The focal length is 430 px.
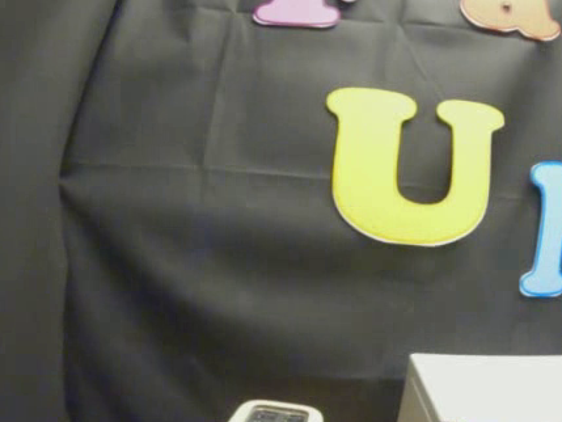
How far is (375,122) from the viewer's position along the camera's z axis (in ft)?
2.579

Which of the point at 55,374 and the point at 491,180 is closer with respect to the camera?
the point at 55,374

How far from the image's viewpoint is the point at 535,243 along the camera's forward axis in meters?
0.743

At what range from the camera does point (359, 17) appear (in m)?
0.827

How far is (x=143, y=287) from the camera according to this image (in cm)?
73.7

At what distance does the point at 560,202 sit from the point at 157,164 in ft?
2.673

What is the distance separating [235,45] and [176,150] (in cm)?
28.4

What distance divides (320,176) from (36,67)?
1.861 ft

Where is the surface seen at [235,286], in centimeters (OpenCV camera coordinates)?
(-8.5, 15.3, 74.6)

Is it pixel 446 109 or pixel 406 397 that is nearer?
pixel 406 397

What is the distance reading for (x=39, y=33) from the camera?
57.8 centimetres

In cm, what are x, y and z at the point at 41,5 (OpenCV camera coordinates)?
(-43.1, -41.5, 56.2)

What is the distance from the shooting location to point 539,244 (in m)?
0.736

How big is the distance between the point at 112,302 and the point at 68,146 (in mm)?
349

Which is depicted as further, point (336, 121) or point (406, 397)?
point (336, 121)

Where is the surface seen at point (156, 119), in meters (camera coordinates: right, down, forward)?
(-0.241, -0.200, 0.765)

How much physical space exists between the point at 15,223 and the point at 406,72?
2.616 feet

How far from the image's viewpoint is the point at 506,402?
1.328 feet

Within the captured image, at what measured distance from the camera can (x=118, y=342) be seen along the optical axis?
2.399 feet

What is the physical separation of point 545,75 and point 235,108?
68.9 cm

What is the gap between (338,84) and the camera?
806mm
